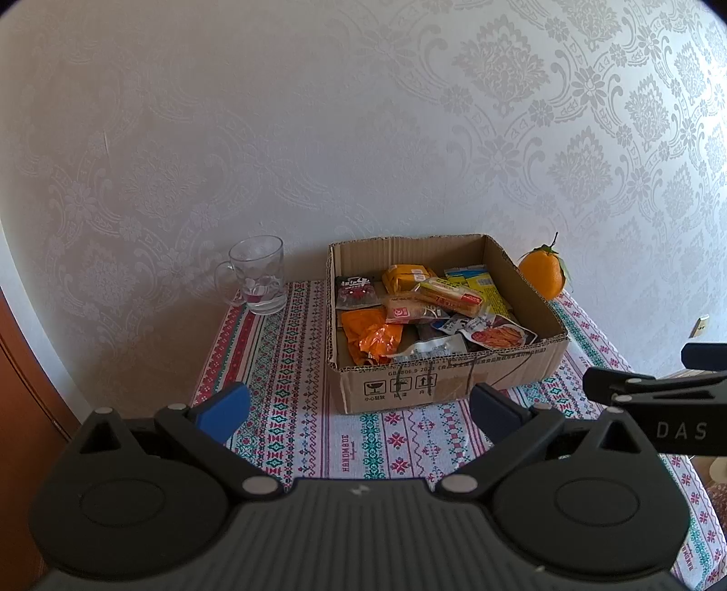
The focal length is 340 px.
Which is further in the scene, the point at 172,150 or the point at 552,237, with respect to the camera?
the point at 552,237

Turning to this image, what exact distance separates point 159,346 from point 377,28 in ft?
2.21

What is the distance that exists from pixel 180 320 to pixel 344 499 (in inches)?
24.11

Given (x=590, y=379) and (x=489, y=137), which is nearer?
(x=590, y=379)

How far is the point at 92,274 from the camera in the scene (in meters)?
0.50

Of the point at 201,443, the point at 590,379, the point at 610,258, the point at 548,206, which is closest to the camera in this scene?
the point at 201,443

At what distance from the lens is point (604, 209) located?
0.51 metres

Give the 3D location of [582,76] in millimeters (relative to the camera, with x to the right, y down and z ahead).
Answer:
(369, -379, 372)

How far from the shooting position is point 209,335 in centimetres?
59.2

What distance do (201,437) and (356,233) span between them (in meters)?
0.46

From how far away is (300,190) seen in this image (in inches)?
18.40

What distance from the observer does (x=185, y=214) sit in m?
0.47

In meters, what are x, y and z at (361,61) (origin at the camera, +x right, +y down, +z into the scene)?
(0.002, -0.327, 0.371)

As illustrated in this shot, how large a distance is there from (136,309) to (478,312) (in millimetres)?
593

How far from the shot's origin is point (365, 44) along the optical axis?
35.7 cm

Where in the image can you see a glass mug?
(257, 275)

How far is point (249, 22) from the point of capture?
32.1cm

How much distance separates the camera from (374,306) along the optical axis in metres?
0.44
